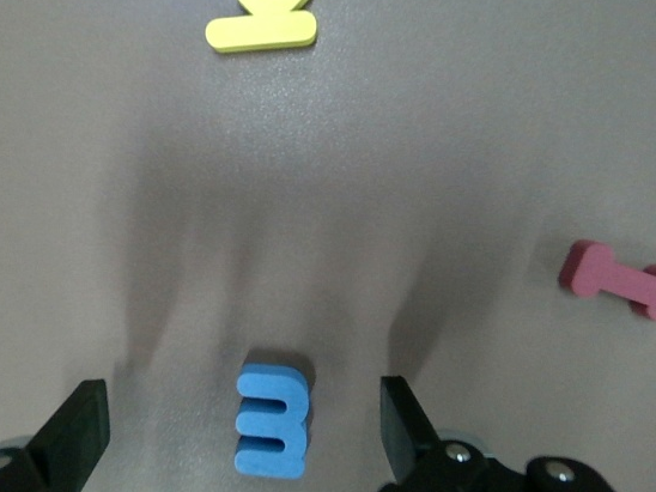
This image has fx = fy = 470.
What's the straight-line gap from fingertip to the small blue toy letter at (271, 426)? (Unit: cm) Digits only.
2
